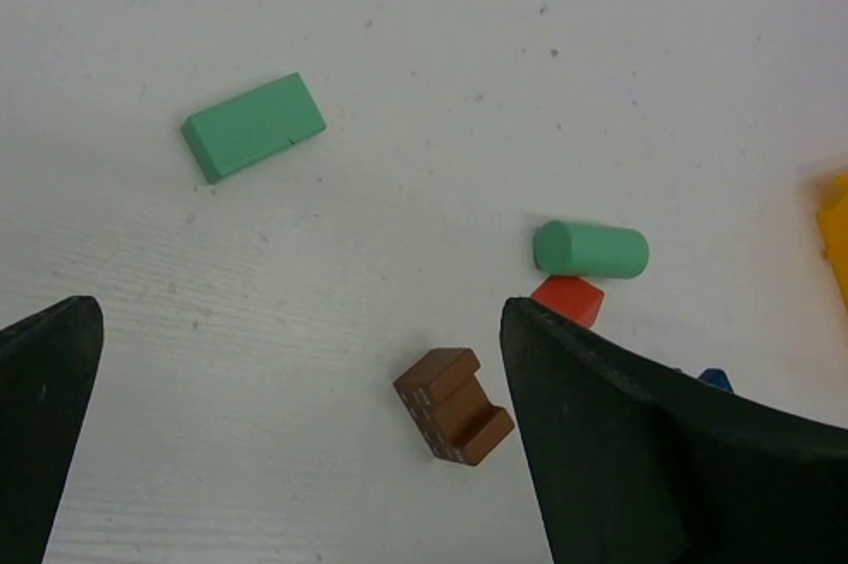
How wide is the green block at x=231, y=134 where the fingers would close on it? 29mm
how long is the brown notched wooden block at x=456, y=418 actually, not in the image 52mm
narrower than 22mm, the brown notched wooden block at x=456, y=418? No
